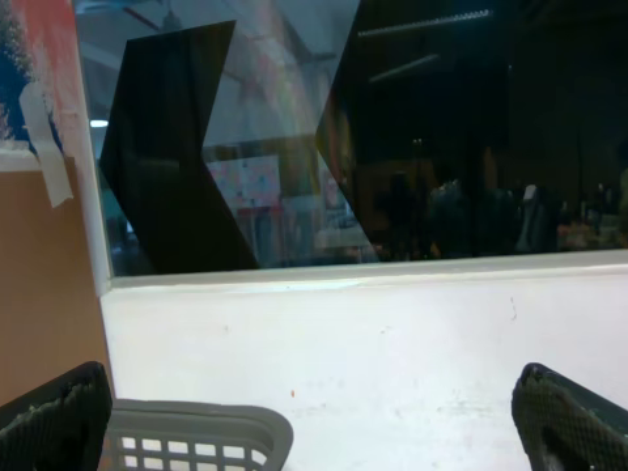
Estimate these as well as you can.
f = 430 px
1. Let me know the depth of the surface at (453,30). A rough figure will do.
0.63 meters
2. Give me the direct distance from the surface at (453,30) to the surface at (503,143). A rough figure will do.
0.18 meters
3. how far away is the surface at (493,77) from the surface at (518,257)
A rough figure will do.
0.27 meters
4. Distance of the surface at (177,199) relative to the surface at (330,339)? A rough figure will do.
0.36 meters
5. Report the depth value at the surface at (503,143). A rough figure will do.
0.65 meters
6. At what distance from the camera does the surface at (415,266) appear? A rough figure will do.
0.68 meters
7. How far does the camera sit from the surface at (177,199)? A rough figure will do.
0.75 meters
